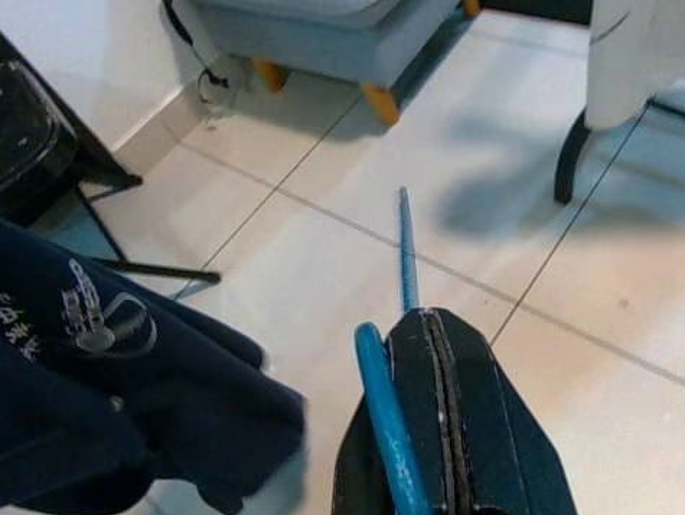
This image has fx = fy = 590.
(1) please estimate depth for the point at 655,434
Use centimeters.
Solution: Roughly 73.0 cm from the viewpoint.
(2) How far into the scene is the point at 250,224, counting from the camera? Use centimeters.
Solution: I'd say 117.5 cm.
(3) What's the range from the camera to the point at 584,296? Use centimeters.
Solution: It's 85.8 cm away.
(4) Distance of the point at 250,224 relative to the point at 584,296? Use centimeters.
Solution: Around 64.8 cm, point to point.
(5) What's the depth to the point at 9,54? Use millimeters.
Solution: The camera is 1063 mm from the point at 9,54.
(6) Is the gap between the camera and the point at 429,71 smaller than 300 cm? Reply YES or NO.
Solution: YES
